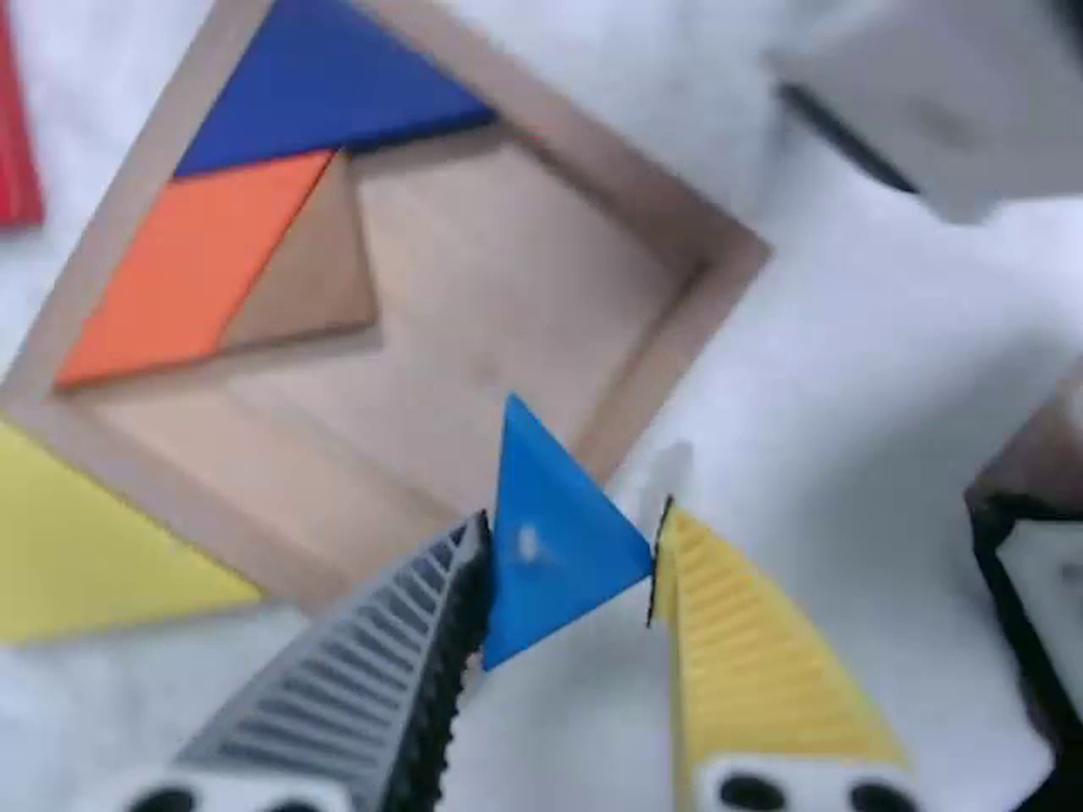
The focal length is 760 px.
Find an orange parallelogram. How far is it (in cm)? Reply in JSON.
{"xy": [185, 261], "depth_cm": 16.3}
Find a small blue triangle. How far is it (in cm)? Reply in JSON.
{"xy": [547, 506], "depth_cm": 11.7}
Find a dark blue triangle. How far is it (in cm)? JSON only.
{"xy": [322, 85], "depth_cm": 15.6}
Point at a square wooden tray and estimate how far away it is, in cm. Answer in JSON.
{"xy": [687, 322], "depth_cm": 16.1}
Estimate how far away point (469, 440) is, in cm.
17.4
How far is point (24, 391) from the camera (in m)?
0.170
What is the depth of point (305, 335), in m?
0.167
